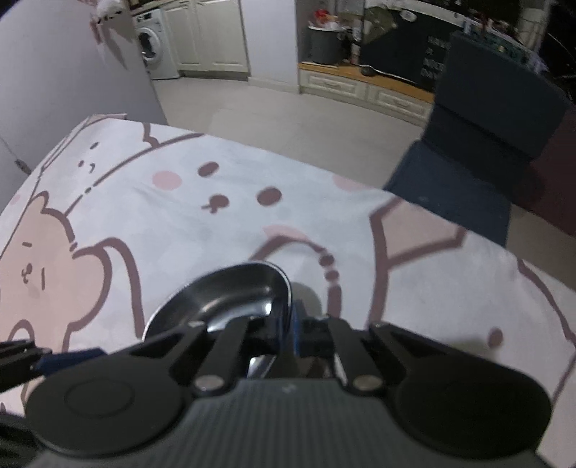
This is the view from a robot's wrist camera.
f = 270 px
Which one is more distant from the lens: pixel (246,135) or pixel (264,179)? Answer in JSON.
Answer:
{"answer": "pixel (246,135)"}
How far back from the lens is pixel (245,273)? Report lengths in m. Answer in JSON.
Answer:
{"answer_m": 0.181}
distance from camera to pixel (120,247)? Report lengths in m. Answer in JSON.
Answer:
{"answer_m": 0.249}
What's the straight distance from pixel (89,268) over to pixel (218,187)? Report lengths in m. Answer in JSON.
Answer:
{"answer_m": 0.176}
Need to know if pixel (246,248) is further from the camera than pixel (218,187). Answer in JSON.
Answer:
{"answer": false}
Need depth of pixel (89,268) from the camera. Report lengths in m. Answer in JSON.
Answer:
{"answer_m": 0.238}
In three-dimensional space, how far apart are pixel (120,247) and pixel (264,179)? Report lengths in m. Answer in JSON.
Answer:
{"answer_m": 0.176}
